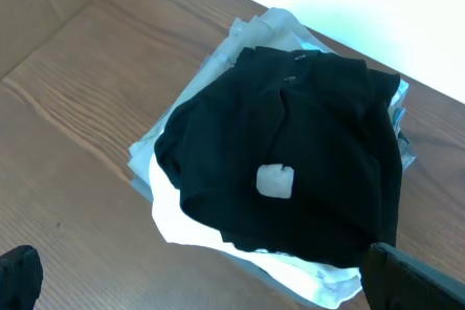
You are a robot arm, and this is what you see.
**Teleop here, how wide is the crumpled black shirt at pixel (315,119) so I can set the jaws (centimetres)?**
22.3 cm or so.

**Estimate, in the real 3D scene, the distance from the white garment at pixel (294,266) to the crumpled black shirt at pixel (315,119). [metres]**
Approximately 0.129 m.

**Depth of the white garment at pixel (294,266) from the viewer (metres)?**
It's roughly 0.297 m from the lens.

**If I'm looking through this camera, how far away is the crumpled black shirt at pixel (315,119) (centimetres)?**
The depth is 28.3 cm.

